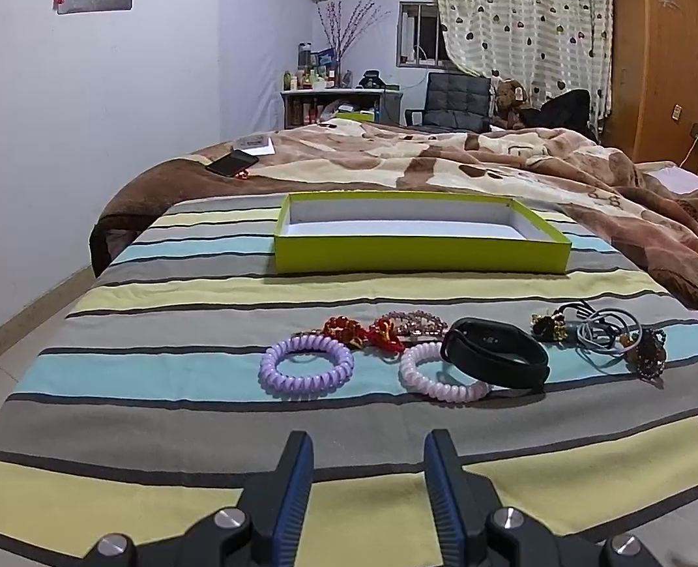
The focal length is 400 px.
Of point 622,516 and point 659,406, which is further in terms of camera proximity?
point 659,406

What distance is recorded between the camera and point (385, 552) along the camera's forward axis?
0.127 m

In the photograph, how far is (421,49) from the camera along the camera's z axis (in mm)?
2570

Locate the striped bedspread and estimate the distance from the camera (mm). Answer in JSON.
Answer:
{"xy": [177, 360], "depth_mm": 236}

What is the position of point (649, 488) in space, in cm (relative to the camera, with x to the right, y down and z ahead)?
(15.0, 9.6, 13.7)

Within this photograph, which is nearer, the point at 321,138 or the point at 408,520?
the point at 408,520

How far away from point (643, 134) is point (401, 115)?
163.8 cm

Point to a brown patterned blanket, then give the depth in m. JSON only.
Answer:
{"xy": [666, 204], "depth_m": 0.870}

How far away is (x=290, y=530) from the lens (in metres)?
0.078

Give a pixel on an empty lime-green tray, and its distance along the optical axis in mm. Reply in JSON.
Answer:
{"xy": [421, 240], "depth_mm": 336}

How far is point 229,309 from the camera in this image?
0.291 meters

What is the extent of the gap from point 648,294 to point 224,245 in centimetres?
44.1

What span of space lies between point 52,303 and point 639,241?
1886 mm

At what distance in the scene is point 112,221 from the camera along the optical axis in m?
0.837

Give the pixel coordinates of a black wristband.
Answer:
[493, 352]

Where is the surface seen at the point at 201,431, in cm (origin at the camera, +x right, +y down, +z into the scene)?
(-7.6, 7.3, 18.4)

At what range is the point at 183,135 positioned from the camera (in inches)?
71.96

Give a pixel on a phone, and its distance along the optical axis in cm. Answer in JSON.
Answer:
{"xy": [232, 163], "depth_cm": 100.5}

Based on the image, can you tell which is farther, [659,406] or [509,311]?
[509,311]

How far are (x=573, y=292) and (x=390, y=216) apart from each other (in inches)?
9.13

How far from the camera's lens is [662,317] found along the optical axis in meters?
0.287

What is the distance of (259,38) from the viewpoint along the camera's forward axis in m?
2.183

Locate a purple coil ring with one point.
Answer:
[305, 362]
